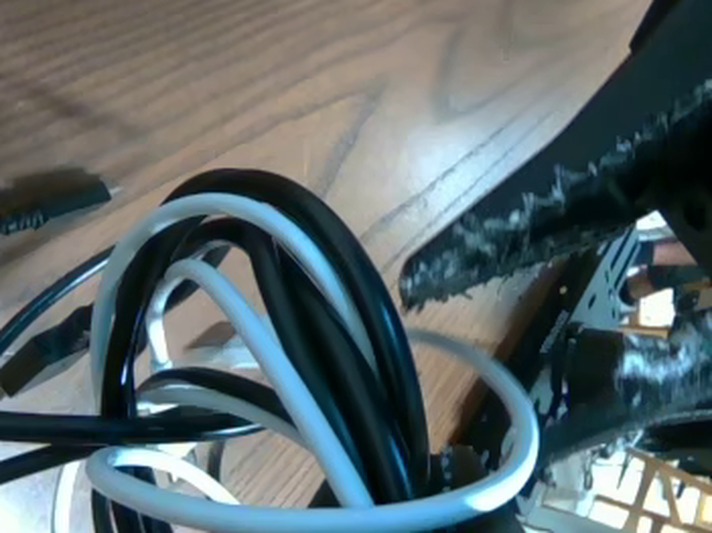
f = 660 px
Between the spot at (55, 80) and the spot at (473, 150), the object deeper in the scene is the spot at (473, 150).
Out of the spot at (512, 219) and the spot at (605, 19), the one further from the camera is the spot at (605, 19).
Seen from the camera, the spot at (540, 284) lies at a depth of 47.6 centimeters.
